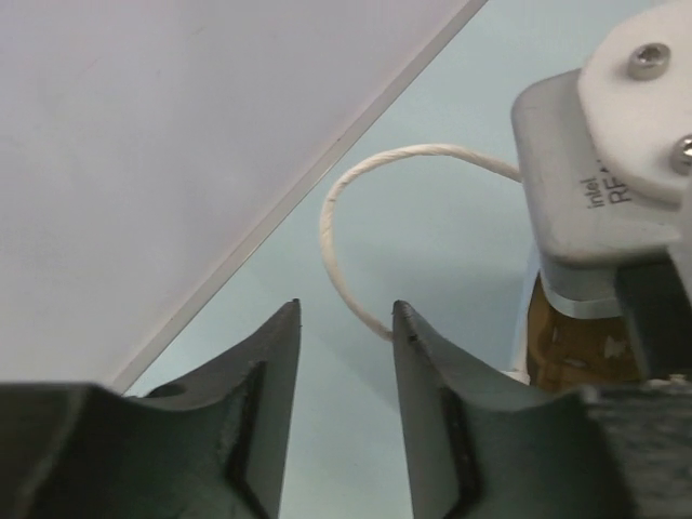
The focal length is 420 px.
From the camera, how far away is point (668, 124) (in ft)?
0.20

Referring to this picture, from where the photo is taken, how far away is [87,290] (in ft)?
1.34

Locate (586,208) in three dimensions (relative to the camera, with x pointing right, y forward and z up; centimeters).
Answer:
(3.6, 6.3, 0.8)

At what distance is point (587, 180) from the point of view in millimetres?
65

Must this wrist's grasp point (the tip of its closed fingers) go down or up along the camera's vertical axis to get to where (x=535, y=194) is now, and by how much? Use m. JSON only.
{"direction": "up", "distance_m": 0.029}

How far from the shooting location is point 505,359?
406mm

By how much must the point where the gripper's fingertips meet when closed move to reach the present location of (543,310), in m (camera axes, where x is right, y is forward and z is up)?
(0.173, 0.223, -0.025)

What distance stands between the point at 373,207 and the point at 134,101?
270mm

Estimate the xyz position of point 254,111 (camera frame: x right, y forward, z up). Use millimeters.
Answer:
(-99, 438, 157)

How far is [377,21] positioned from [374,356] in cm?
38.7

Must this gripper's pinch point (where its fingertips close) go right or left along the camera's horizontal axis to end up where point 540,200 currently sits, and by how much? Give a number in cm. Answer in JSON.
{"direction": "right", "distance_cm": 3.3}

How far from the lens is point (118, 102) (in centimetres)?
33.3

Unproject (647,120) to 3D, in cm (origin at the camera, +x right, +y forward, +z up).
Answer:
(4.4, 6.2, 2.1)

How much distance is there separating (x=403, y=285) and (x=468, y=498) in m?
0.40

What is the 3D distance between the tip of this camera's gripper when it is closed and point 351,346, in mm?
307

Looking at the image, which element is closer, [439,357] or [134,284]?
[439,357]

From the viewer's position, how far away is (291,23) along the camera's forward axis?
1.348ft

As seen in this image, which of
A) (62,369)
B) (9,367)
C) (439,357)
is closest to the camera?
(439,357)

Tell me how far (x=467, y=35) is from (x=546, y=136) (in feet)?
1.95

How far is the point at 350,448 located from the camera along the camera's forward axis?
410mm

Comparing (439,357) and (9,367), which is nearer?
(439,357)

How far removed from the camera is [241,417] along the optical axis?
0.07 m

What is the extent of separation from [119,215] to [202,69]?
0.503ft

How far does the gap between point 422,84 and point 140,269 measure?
417 mm

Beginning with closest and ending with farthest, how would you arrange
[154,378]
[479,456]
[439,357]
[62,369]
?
[479,456] → [439,357] → [62,369] → [154,378]

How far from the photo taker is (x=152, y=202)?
410 millimetres

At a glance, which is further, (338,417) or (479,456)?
(338,417)
